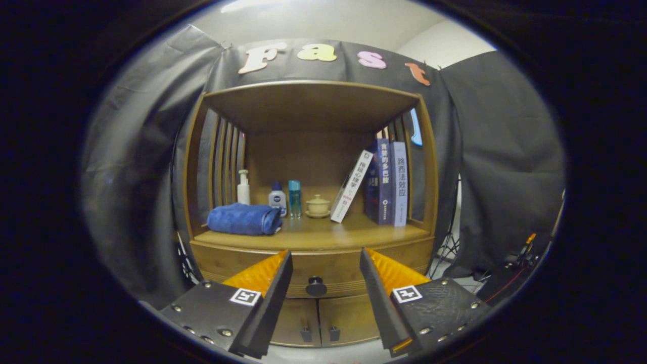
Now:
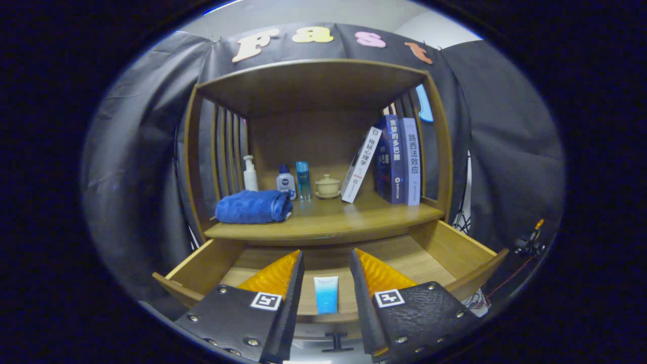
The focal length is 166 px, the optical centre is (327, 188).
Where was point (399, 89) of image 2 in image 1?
[393, 113]
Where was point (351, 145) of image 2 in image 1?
[343, 167]
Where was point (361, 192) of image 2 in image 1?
[349, 213]
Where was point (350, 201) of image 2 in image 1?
[338, 221]
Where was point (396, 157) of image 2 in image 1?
[385, 181]
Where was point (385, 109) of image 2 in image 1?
[378, 132]
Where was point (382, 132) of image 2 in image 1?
[373, 156]
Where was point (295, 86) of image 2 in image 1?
[295, 106]
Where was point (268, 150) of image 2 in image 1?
[263, 167]
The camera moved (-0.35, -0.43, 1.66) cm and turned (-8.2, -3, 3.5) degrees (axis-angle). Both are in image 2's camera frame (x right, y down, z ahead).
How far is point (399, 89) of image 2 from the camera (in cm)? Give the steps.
In image 1: (393, 113)
Lens distortion: too large to triangulate
Estimated depth ≈ 36.0 cm
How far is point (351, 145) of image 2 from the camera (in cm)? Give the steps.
In image 1: (343, 167)
Lens distortion: too large to triangulate
Estimated depth ≈ 61.0 cm
